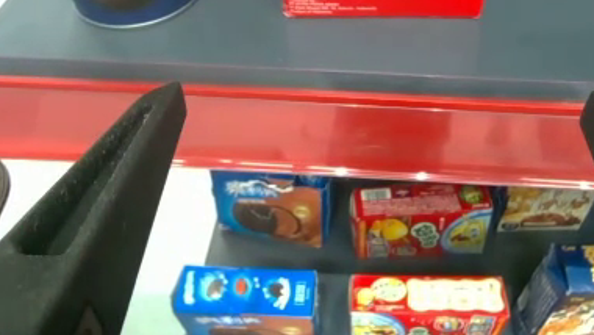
Query: Camera-wise, the point at column 449, row 140 or the point at column 325, row 224, which is closer? Answer in a sentence.
Result: It's the point at column 449, row 140.
Query: How far does the point at column 333, row 108 lie from the point of view of this shot? Tell me briefly.
Result: Around 0.223 metres.
Query: how far apart the point at column 555, row 168 and the point at column 107, row 14
Tell me briefly.
Result: Approximately 0.221 metres.
